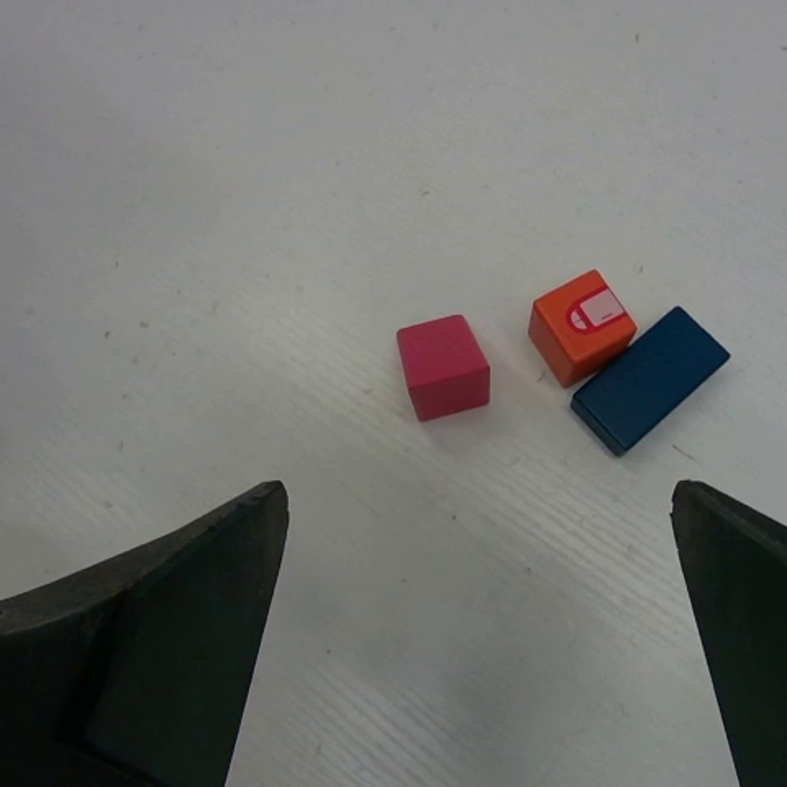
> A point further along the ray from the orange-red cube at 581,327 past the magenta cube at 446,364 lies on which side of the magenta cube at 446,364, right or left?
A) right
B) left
B
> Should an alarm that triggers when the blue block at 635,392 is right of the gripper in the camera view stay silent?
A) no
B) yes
A
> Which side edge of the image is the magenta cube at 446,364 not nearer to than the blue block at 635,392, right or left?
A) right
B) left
A
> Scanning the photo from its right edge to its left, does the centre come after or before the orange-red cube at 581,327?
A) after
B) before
A
